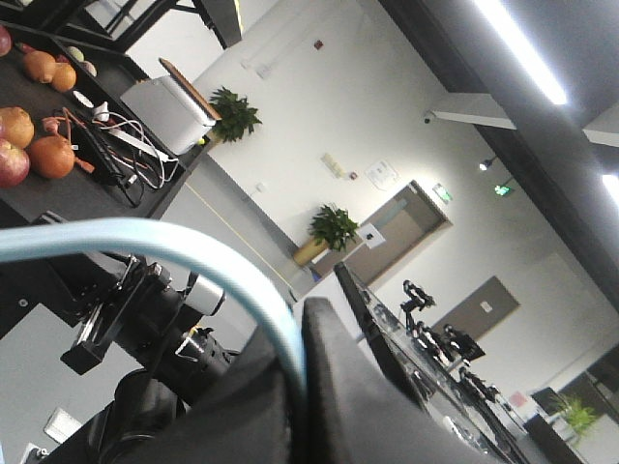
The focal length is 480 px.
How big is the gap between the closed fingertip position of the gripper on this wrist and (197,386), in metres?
0.34

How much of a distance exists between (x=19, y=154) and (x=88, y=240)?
100.5cm

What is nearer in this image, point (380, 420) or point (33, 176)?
point (380, 420)

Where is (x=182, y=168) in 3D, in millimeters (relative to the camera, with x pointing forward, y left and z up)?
(1982, 475, 176)

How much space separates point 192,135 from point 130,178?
76.8cm

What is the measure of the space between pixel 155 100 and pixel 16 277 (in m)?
1.90

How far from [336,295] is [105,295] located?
2909 mm

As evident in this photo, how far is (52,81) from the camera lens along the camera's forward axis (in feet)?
5.11

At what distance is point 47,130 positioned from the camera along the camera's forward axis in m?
1.27

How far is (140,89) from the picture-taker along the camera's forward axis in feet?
7.12

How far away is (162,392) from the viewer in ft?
1.54

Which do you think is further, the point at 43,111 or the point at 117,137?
the point at 117,137

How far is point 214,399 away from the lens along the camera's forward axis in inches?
2.96

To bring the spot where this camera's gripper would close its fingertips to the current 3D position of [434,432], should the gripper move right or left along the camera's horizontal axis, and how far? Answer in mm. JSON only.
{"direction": "right", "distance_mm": 18}

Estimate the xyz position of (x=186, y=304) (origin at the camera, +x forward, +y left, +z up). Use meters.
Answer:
(0.430, 0.099, -0.084)

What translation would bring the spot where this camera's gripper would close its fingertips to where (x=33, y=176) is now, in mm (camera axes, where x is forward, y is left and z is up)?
(983, 603, 110)

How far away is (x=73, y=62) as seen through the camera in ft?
5.89

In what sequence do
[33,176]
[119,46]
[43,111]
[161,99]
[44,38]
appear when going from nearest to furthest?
[33,176] → [43,111] → [44,38] → [161,99] → [119,46]

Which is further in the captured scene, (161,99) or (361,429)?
(161,99)

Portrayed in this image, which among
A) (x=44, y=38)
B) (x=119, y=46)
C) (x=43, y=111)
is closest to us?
(x=43, y=111)

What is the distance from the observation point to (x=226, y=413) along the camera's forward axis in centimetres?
7.0

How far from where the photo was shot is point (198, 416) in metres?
0.07

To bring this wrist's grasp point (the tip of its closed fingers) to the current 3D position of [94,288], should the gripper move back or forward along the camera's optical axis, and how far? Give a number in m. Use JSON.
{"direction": "forward", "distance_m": 0.261}

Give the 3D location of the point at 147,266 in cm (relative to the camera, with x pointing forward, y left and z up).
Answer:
(42.7, 13.3, -4.9)

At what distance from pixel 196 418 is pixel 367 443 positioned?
0.98 inches

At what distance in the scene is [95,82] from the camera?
1.83 metres

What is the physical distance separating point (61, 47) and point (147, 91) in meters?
0.44
